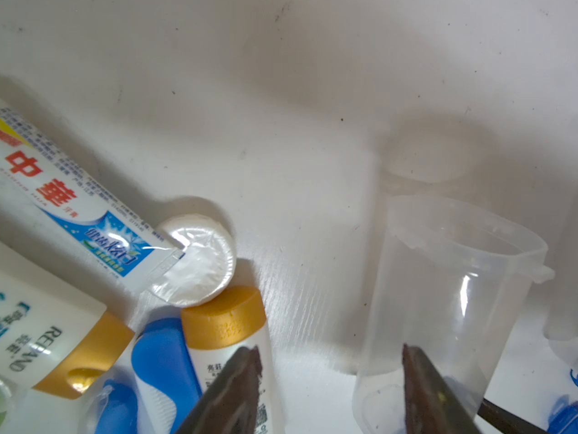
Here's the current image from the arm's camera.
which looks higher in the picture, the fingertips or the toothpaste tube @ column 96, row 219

the toothpaste tube @ column 96, row 219

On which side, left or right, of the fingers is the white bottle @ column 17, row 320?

left

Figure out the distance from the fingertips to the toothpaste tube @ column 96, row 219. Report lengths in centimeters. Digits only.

11.4

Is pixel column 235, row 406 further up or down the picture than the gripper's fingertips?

down

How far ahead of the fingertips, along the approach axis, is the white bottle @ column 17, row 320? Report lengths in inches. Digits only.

1.1

